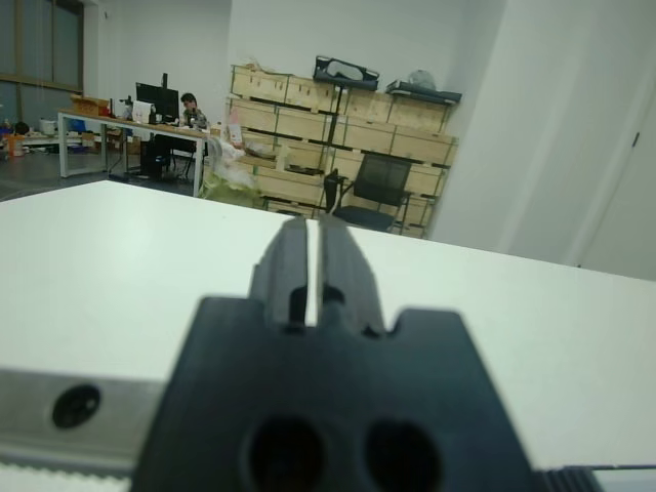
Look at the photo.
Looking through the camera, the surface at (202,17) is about 3586 mm away.
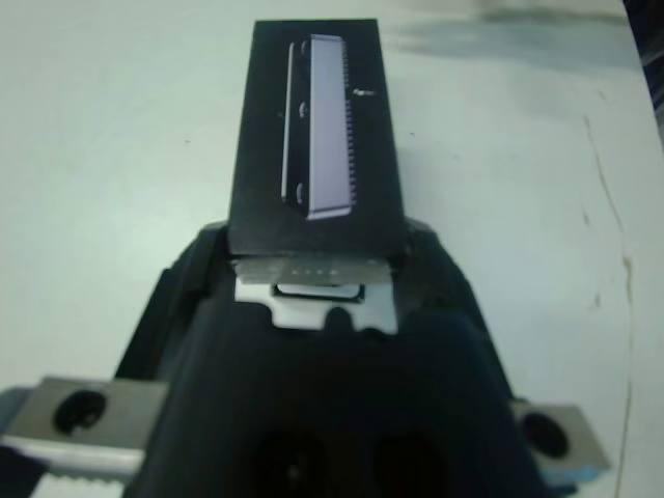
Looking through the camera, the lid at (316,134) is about 107 mm away.
